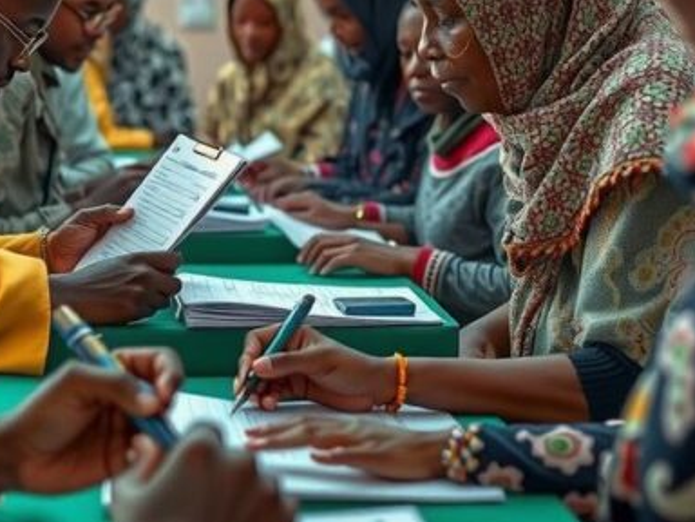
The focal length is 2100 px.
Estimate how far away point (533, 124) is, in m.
2.021
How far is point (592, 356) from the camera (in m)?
1.852
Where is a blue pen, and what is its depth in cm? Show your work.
Pixel: (107, 361)
Edge pixels: (57, 309), (172, 444)
Span in the image = sqrt((172 - 57)**2 + (444 - 309)**2) = 177 px
Real span ~ 13.4 cm
Depth = focal length * real span / span in the image = 2100 * 13.4 / 177 = 159.0 cm
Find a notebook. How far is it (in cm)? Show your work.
Pixel: (279, 303)
Edge pixels: (174, 299), (438, 316)
Span in the image = sqrt((438 - 174)**2 + (316 - 299)**2) = 265 px
Real span ~ 25.6 cm
Depth = focal length * real span / span in the image = 2100 * 25.6 / 265 = 202.9 cm
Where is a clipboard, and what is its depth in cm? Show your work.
Pixel: (171, 200)
Edge pixels: (78, 267), (225, 149)
Span in the image = sqrt((225 - 78)**2 + (267 - 149)**2) = 189 px
Real span ~ 19.7 cm
Depth = focal length * real span / span in the image = 2100 * 19.7 / 189 = 218.9 cm
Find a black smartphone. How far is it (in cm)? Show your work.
Pixel: (375, 307)
Edge pixels: (335, 305), (413, 309)
Span in the image = sqrt((413 - 335)**2 + (309 - 305)**2) = 78 px
Real span ~ 7.6 cm
Depth = focal length * real span / span in the image = 2100 * 7.6 / 78 = 204.6 cm
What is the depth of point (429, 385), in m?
1.789
